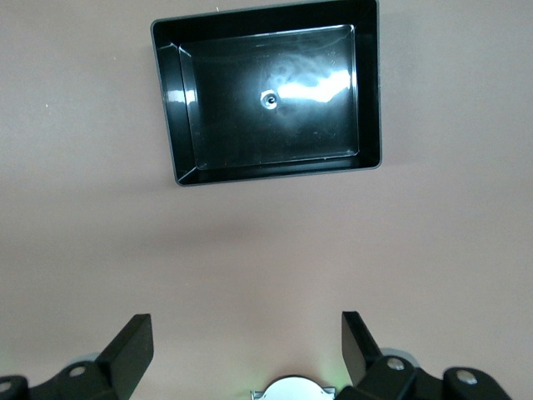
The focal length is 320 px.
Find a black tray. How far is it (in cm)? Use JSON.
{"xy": [271, 93], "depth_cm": 56.4}
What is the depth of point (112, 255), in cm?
64.8
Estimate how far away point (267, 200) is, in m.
0.608
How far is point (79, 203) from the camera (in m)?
0.625
